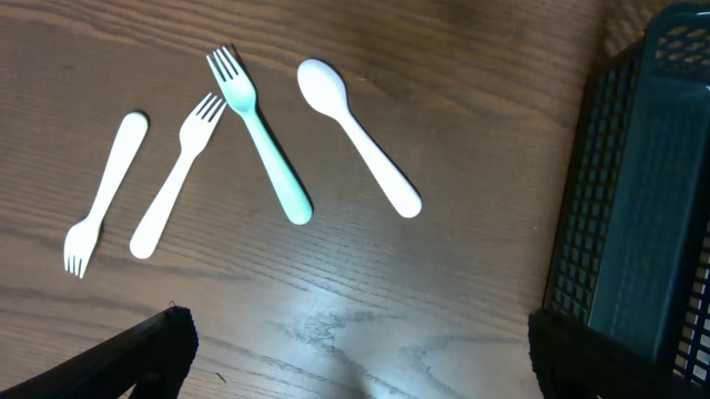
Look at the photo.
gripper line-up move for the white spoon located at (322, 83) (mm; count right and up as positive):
-30, 27
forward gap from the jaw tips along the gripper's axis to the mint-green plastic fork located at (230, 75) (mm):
250
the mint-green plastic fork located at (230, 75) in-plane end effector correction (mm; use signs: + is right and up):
-109, 33
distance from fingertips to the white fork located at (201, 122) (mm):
272
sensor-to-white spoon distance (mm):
303
